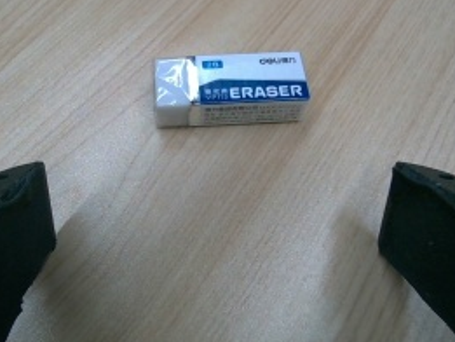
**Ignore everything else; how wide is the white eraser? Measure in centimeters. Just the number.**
2.0

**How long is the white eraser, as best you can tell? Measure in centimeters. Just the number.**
4.2

